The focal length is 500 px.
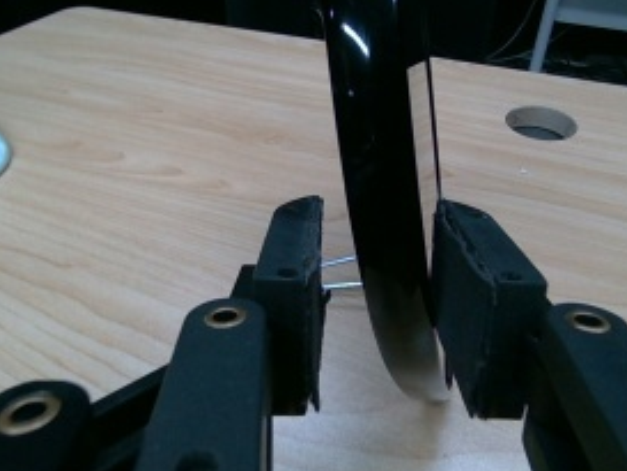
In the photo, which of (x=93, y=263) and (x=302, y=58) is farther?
(x=302, y=58)

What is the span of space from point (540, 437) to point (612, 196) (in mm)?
265

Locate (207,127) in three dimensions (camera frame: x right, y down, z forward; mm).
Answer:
(-78, -80, 371)

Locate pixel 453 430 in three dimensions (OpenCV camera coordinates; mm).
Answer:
(54, 75, 191)

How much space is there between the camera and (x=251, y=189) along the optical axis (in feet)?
1.02

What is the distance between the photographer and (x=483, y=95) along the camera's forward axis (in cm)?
38.7

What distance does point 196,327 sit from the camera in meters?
0.07

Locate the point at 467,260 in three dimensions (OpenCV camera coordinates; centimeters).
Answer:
(2.6, 0.4, 8.4)

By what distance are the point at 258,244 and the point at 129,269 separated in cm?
6.8

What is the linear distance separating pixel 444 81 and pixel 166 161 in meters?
0.23

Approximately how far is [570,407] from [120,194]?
0.988 ft

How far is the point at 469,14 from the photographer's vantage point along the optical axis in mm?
1464

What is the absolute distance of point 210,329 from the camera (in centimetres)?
6.9

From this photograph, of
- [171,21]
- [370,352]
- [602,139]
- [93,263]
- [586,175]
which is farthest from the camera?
[171,21]

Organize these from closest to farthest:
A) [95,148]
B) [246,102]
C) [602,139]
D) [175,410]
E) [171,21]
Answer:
1. [175,410]
2. [602,139]
3. [95,148]
4. [246,102]
5. [171,21]

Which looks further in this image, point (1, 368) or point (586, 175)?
point (586, 175)

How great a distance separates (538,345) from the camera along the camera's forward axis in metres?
0.07

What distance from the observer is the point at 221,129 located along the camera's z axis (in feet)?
1.21

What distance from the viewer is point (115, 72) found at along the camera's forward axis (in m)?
0.45

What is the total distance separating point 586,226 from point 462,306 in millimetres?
224

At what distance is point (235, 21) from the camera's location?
135.7 cm

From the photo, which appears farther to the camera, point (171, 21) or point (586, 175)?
point (171, 21)

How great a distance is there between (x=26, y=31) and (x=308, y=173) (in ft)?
1.37
